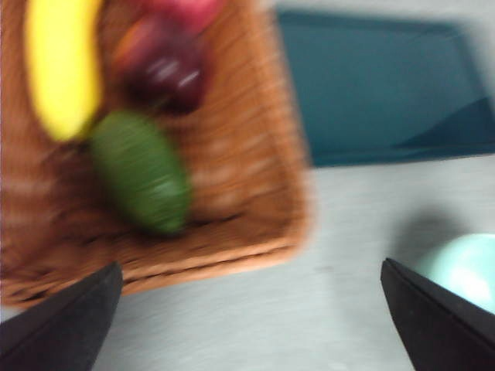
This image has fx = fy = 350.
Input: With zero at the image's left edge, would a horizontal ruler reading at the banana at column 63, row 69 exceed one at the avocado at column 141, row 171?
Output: No.
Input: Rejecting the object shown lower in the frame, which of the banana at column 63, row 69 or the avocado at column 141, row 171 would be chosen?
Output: The banana.
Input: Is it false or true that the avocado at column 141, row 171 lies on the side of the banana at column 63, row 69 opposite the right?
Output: False.
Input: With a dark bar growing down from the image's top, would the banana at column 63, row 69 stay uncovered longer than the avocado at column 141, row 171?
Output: No.
